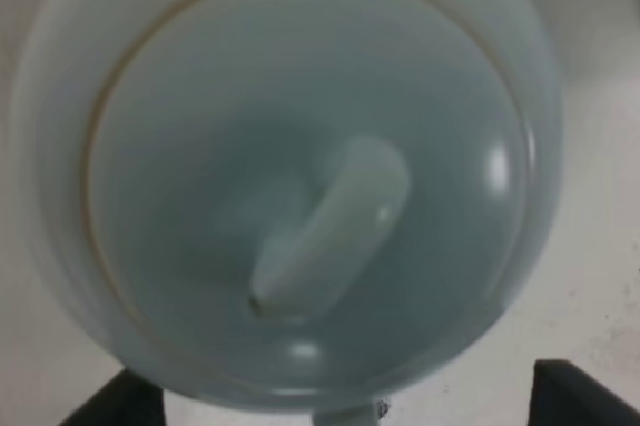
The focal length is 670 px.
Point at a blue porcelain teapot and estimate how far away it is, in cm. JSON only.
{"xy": [203, 145], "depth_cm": 6.7}
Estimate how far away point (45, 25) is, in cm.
12.8
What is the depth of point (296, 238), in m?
0.067
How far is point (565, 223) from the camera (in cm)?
16.0
